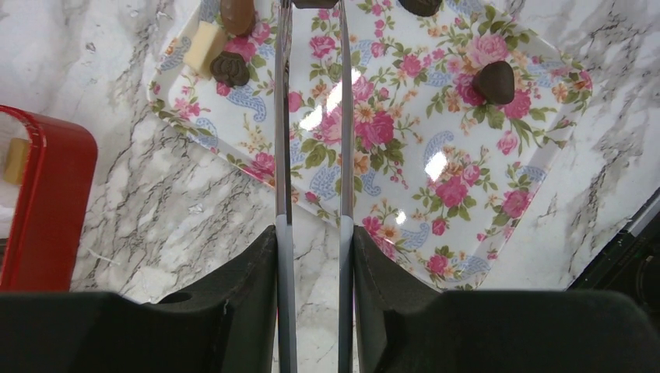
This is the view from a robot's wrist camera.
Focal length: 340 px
the brown chocolate near column 493, row 83 / the red box near column 54, row 194 distance:
0.32 metres
estimated width of the brown chocolate near column 493, row 83:
0.03 metres
less depth (the red box vs the brown chocolate near column 493, row 83):
the red box
